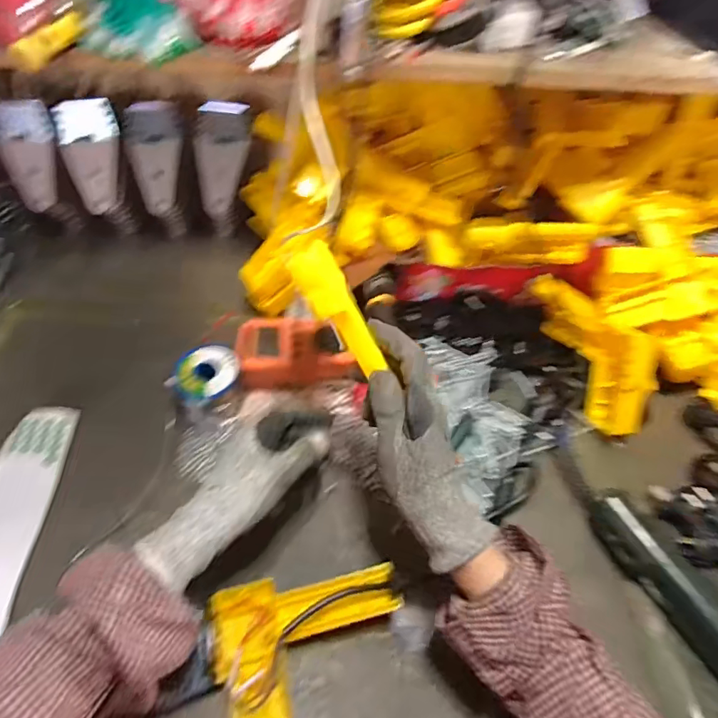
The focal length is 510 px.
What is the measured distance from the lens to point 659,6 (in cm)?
58.5

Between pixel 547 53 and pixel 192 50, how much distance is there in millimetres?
336

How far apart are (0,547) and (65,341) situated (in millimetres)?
270

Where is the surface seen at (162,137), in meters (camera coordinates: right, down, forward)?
(-0.265, -0.299, 0.645)

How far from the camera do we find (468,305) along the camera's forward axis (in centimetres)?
65.7

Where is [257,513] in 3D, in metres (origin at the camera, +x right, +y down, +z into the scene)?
(-0.076, 0.110, 0.385)

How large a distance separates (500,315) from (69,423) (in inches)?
20.21

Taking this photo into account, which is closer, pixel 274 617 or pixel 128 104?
pixel 274 617

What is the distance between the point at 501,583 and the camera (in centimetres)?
37.1

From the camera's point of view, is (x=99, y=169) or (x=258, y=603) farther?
(x=99, y=169)

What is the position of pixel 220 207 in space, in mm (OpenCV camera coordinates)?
(-189, -207, 668)

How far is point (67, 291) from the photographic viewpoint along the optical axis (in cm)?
65.7

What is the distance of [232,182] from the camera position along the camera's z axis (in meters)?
0.666

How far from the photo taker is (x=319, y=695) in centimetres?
42.5

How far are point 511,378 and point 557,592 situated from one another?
0.281 m

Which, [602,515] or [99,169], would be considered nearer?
[602,515]

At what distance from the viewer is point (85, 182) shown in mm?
635

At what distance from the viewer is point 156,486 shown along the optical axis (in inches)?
19.46

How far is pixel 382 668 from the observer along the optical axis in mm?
441

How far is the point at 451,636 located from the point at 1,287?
2.224ft

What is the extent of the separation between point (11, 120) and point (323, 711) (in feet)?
2.356

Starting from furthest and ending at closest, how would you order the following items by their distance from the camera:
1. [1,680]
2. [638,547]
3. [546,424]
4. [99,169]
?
[99,169] > [546,424] > [638,547] > [1,680]

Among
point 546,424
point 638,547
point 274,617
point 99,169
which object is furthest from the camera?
point 99,169
